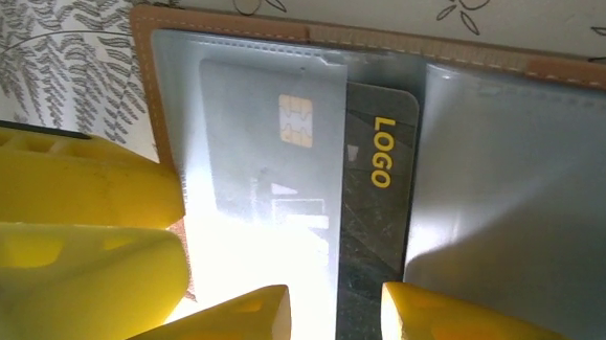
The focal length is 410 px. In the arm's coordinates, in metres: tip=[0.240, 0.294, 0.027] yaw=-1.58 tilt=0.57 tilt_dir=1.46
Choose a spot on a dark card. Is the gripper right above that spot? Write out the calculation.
Dark card: at (376, 211)
Going straight down, the gripper lands at: (355, 281)
Gap right in the image ≈ 0.006 m
Gap up in the image ≈ 0.021 m
Image right, in the arm's axes = (cos(yaw), sin(yaw)) = (cos(-1.58), sin(-1.58)) = (-0.009, -1.000)
Image up, in the arm's axes = (-sin(yaw), cos(yaw)) = (1.000, -0.009)
Move = gap right × image right + gap up × image up = 0.006 × (-0.009, -1.000) + 0.021 × (1.000, -0.009) = (0.021, -0.006) m
Target = tip + move = (0.240, 0.294) + (0.021, -0.006) = (0.261, 0.288) m
Distance to move = √(0.021² + (-0.006)²) = 0.022 m
Lined up (within 0.02 m)? 0.022 ≥ 0.02, so no
